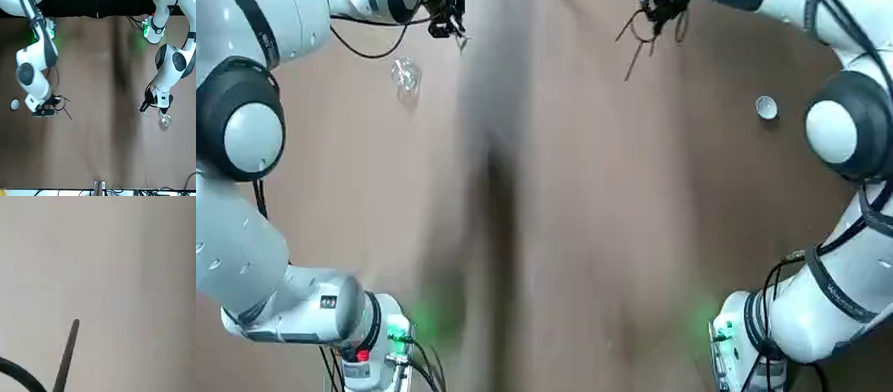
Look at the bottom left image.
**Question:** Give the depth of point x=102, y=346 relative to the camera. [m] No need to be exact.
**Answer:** 0.38m.

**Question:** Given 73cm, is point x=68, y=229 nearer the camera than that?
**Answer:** Yes.

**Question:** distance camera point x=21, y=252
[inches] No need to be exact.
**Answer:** 14in.

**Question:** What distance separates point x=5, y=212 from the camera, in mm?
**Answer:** 346mm.

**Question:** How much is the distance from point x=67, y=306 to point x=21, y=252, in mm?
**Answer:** 81mm.

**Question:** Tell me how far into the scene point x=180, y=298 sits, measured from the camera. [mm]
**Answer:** 381mm.

